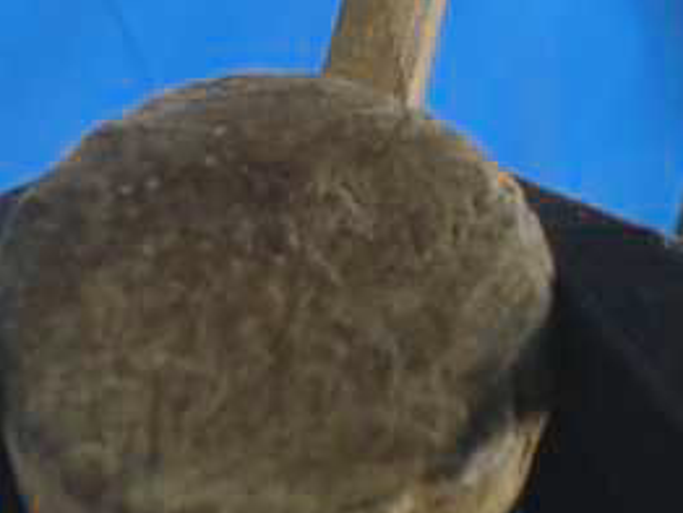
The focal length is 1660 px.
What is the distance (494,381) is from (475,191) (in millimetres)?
15

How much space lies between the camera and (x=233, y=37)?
0.468 metres

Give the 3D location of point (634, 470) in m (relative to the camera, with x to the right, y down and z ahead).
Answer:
(0.018, 0.013, 0.106)

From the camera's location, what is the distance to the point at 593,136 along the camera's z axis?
2.181 ft

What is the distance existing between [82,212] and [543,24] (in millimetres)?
529

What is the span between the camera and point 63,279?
0.364 feet

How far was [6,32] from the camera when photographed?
0.393 meters

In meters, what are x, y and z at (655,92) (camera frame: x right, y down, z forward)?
(0.133, -0.069, 0.715)

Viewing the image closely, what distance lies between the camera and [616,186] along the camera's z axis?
2.238ft

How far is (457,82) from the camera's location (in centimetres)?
57.3

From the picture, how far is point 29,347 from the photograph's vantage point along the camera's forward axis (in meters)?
0.109

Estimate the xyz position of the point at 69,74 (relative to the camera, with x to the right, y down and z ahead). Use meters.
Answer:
(-0.067, -0.044, 0.412)

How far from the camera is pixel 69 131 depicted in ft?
1.350

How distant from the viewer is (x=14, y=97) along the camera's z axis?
395mm
